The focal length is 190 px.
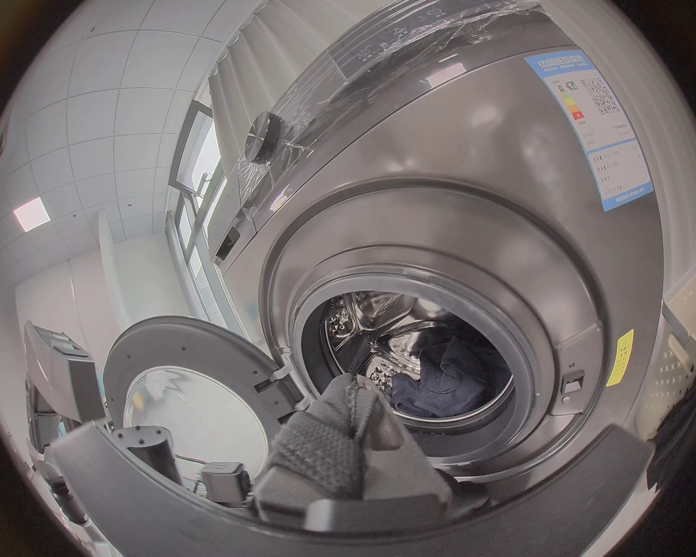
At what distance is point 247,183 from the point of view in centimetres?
20.3

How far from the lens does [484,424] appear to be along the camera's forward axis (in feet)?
0.62

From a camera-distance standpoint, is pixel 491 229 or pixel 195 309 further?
pixel 195 309

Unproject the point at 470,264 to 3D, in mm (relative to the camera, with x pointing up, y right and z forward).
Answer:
(10, 88, 122)

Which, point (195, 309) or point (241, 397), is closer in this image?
point (241, 397)

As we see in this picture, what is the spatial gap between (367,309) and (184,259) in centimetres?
384.4

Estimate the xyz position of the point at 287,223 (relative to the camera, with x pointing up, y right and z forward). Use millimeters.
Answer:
(59, -65, 193)

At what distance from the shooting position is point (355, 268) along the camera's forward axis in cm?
17.1

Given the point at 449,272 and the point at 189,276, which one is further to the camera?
the point at 189,276

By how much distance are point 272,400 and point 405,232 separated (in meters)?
0.33

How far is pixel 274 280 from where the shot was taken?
252 mm

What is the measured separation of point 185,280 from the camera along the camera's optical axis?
2755 mm

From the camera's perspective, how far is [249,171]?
198 millimetres

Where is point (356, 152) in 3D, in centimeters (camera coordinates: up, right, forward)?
(9.6, 0.6, 12.8)

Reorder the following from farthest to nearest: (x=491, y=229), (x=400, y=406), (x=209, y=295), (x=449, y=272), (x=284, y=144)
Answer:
(x=209, y=295) > (x=400, y=406) > (x=284, y=144) > (x=449, y=272) > (x=491, y=229)

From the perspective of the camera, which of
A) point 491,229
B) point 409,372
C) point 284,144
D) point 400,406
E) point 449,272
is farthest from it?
point 409,372

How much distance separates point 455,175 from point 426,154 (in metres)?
0.02

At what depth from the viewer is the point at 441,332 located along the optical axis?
17.78 inches

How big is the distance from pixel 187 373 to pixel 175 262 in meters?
3.83

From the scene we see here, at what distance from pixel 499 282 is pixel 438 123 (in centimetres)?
11.6

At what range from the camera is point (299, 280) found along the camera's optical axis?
22.9 centimetres

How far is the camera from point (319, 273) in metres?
0.21

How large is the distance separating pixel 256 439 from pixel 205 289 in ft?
10.61
